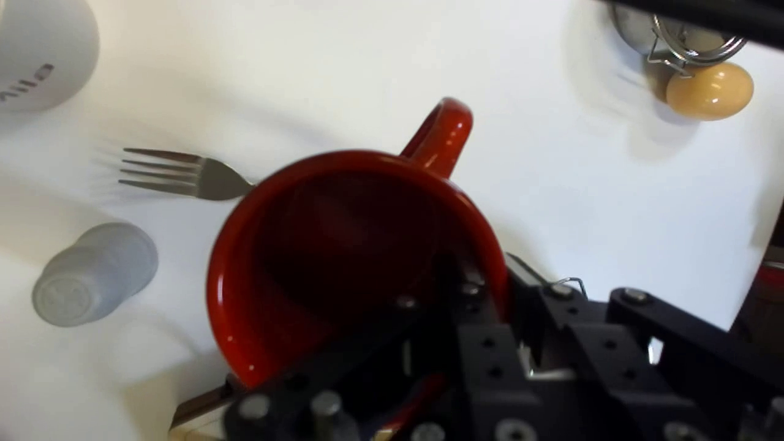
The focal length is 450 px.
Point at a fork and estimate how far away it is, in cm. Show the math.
Position in the image: (197, 176)
Edge pixels: (184, 195), (191, 154)
Size in pixels = √((191 − 184)² + (195 − 154)²) = 42 px
Physical size ≈ 2.5 cm
Depth = focal length × physical size / size in pixels = 450 × 2.5 / 42 = 26.8 cm
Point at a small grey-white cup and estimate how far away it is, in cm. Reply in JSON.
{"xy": [101, 270], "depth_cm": 21.2}
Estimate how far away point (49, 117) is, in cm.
25.0
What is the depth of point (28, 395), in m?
0.270
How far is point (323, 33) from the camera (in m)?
0.283
